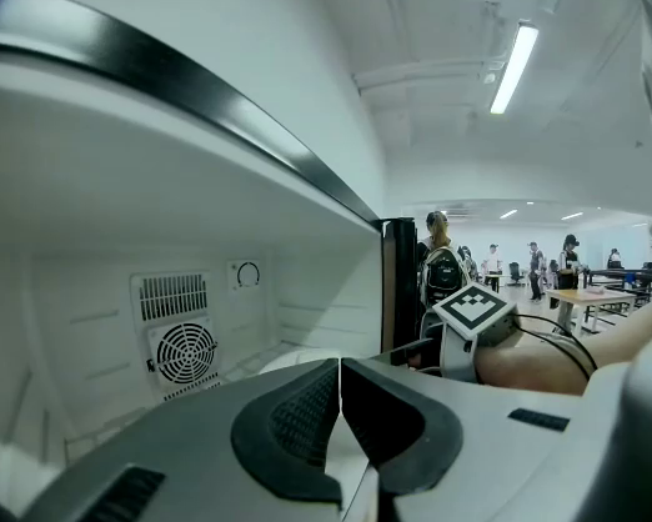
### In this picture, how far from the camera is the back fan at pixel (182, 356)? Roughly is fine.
~189 millimeters

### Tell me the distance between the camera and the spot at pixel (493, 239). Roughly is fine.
~3587 millimeters

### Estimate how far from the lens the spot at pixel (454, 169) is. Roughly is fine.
~2391 millimeters

